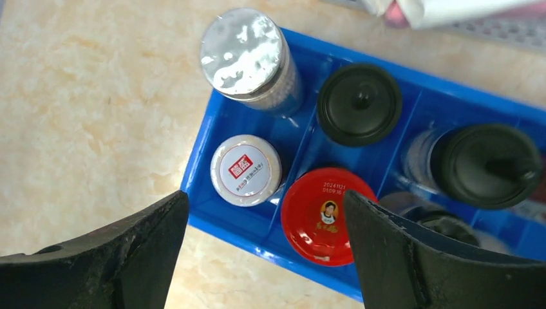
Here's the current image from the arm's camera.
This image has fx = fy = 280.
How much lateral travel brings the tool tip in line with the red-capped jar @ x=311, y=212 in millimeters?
Right by 30 mm.
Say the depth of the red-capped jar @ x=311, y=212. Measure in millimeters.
187 mm.
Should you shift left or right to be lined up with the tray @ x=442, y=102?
Right.
